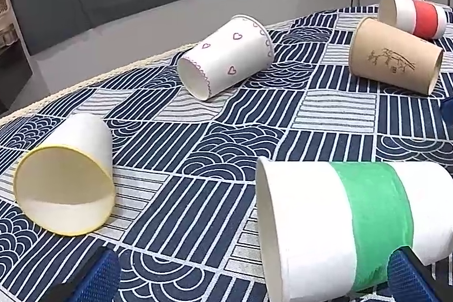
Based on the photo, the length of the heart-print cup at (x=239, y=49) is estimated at 10.7cm.
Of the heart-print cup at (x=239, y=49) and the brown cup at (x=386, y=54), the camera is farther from the heart-print cup.
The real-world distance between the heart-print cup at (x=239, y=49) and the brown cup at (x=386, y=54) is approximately 14.9cm.
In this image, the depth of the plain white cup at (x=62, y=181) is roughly 20.7cm.
